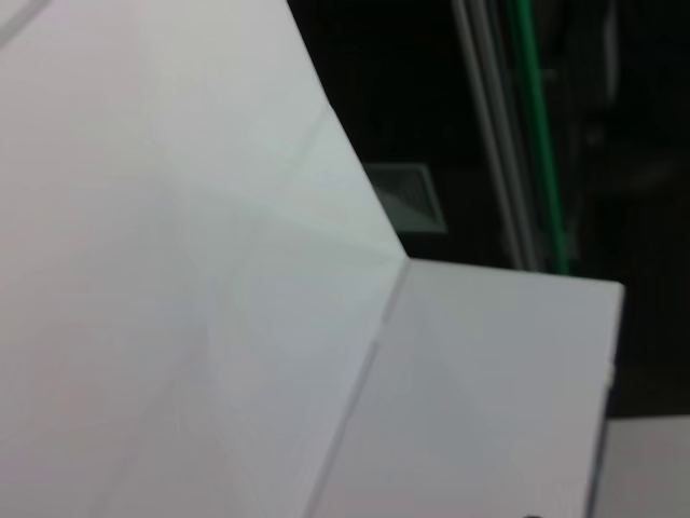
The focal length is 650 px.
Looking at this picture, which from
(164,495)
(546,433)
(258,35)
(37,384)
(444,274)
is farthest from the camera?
(444,274)

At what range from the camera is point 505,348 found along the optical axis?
1.14m

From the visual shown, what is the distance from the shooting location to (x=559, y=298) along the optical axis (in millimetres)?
1172

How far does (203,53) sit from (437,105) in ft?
7.21

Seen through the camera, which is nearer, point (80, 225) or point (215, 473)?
point (80, 225)

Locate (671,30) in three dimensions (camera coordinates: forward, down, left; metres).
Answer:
(2.480, -0.868, -1.247)

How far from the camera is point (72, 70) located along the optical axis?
0.65 metres

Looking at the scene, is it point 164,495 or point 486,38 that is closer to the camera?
point 164,495

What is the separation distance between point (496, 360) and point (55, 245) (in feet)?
2.46

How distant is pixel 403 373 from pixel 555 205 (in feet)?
7.13

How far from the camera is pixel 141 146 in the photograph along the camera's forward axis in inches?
28.42

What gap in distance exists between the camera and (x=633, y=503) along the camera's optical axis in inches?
60.80

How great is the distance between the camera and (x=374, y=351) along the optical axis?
1.20 m

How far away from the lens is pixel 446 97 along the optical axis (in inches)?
110.62

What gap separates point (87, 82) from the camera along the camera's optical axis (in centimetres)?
66.2

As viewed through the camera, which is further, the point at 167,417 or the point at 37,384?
the point at 167,417

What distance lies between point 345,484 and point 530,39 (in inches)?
80.15

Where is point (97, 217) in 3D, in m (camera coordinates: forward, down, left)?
(0.678, -0.046, 0.247)

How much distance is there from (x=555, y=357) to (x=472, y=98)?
1.76 meters

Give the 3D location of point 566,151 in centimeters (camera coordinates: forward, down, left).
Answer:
(301.3, -50.5, -104.1)

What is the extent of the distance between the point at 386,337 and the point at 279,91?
19.77 inches

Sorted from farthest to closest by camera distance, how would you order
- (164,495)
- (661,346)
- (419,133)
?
(661,346) > (419,133) > (164,495)

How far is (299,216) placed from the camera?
984 mm
